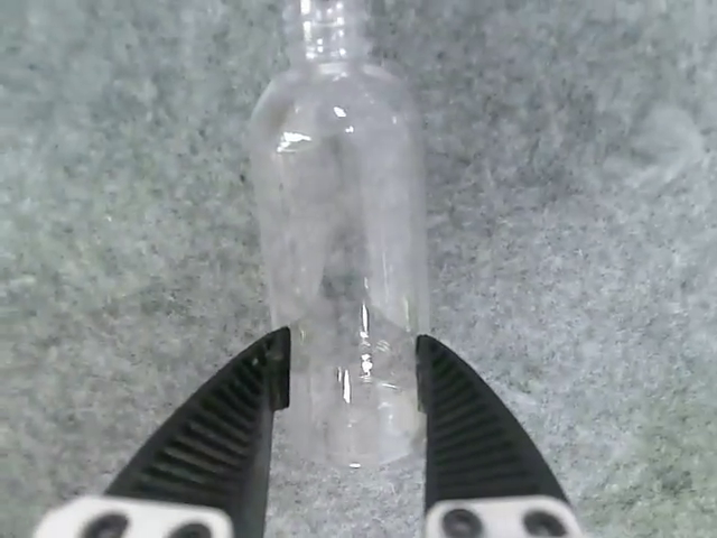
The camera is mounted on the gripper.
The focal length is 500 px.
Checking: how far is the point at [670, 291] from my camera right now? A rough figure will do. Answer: Approximately 15 cm.
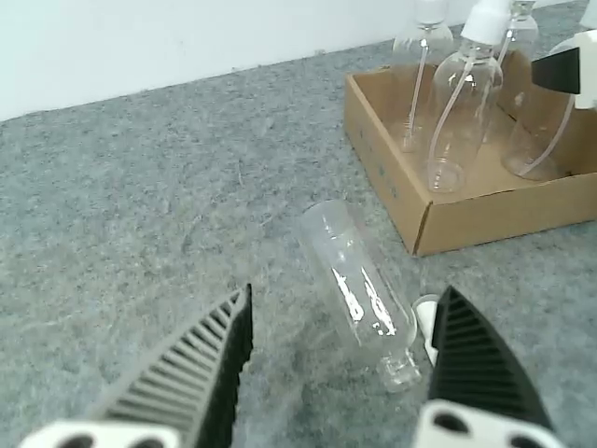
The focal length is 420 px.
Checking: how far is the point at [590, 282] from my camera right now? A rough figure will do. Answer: Approximately 27 cm.
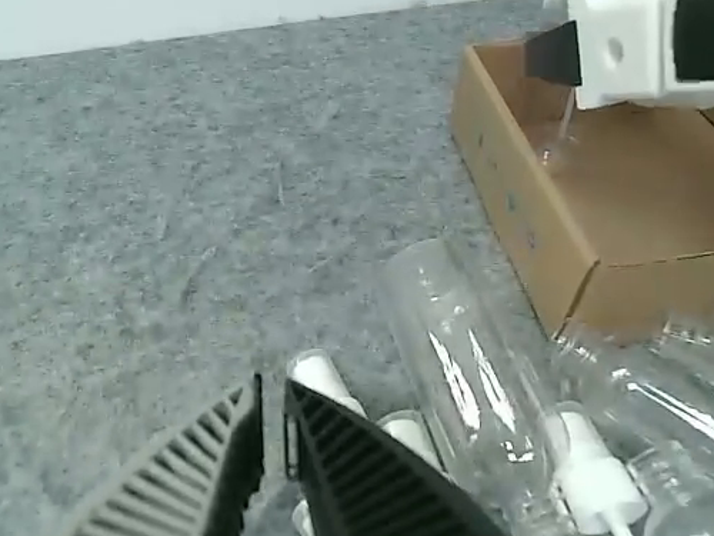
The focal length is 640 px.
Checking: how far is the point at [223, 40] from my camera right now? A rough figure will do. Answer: Approximately 49 cm.
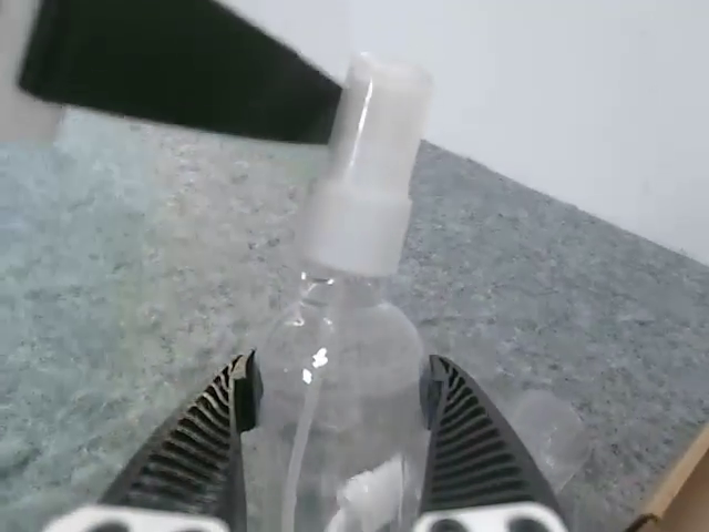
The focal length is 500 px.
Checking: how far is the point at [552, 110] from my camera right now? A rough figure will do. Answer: Approximately 47 cm.
